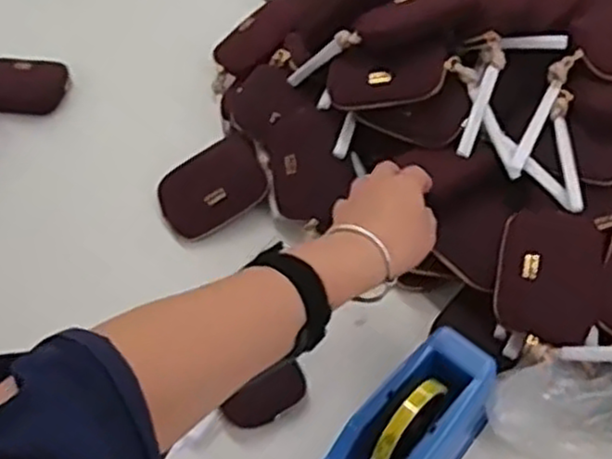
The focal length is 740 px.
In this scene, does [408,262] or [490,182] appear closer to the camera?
[408,262]

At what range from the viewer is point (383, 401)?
60.2cm

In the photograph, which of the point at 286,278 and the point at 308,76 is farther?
the point at 308,76

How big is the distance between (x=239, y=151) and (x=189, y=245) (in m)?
0.117

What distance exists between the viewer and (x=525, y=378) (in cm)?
62.4

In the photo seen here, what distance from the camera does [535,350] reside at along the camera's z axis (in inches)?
24.91

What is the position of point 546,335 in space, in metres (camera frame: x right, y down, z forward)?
(0.208, 0.091, 0.639)

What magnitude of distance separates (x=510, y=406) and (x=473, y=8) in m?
0.365

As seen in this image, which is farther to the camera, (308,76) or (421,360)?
(308,76)

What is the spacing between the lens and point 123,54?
3.166 ft

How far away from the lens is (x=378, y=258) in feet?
1.668

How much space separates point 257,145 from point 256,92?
0.061 meters

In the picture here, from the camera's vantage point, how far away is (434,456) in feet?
1.914

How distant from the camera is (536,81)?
0.734 meters

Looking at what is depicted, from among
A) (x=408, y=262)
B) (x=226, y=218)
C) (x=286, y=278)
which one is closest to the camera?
(x=286, y=278)

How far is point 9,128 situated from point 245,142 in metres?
0.314

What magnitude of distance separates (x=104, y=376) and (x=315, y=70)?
51.0 centimetres

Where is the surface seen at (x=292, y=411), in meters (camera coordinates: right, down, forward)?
(-0.012, 0.168, 0.680)

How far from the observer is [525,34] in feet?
2.431

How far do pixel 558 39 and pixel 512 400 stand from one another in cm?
35.2

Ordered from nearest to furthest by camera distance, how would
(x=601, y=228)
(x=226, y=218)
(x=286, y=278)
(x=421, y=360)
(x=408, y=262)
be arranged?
(x=286, y=278) < (x=408, y=262) < (x=421, y=360) < (x=601, y=228) < (x=226, y=218)

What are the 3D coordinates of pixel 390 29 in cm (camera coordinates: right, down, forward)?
(8.3, -19.6, 73.0)

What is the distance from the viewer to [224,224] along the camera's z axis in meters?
0.789
